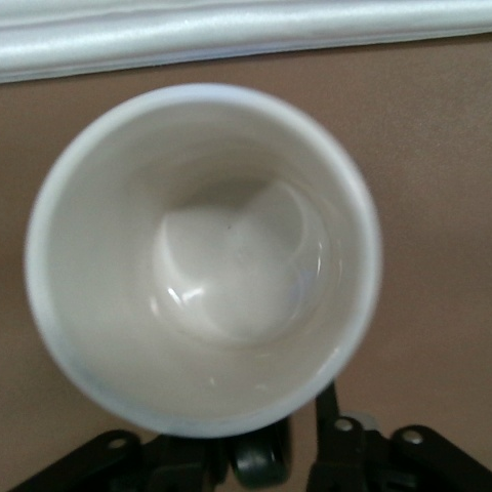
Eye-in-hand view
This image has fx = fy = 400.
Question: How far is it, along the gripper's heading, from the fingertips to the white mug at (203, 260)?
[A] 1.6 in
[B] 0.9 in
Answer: B

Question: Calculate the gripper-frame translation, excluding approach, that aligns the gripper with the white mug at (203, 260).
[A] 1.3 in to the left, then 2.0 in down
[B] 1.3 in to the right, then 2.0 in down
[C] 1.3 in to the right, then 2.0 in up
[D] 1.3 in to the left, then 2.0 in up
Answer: D

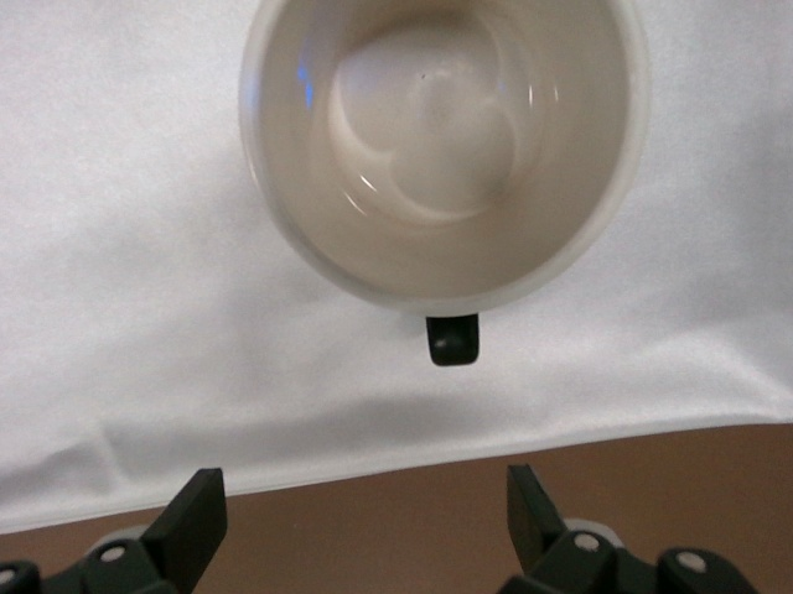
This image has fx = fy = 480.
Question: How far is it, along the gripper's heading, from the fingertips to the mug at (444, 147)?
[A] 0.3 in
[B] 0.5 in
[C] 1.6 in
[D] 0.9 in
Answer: C

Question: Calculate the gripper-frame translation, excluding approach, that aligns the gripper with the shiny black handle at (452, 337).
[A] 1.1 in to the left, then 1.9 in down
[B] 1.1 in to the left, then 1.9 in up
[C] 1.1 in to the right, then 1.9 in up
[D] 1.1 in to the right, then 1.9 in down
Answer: C

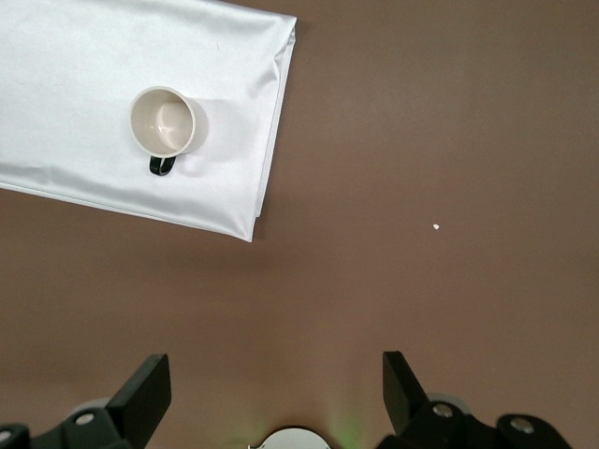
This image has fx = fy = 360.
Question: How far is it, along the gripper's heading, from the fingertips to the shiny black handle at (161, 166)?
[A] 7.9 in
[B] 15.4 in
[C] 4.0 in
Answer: B

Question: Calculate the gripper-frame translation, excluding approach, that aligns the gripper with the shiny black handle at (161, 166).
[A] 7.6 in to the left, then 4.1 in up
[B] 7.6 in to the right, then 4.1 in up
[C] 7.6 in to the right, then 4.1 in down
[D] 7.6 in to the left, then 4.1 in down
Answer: A

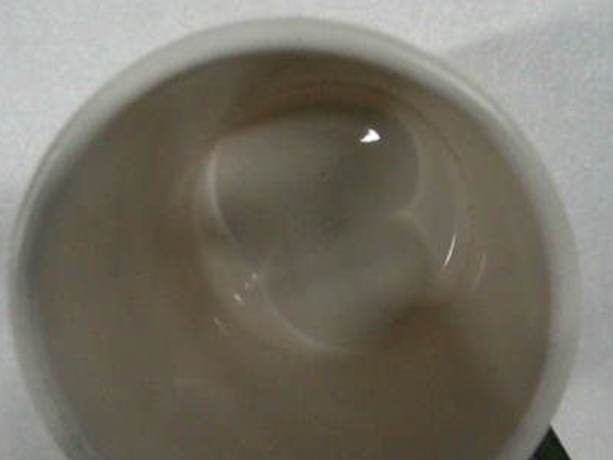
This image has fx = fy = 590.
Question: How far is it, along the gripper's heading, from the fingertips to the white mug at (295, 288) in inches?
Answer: 0.7 in

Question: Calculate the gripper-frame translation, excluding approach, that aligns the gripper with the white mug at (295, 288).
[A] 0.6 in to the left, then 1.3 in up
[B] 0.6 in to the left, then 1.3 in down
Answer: A

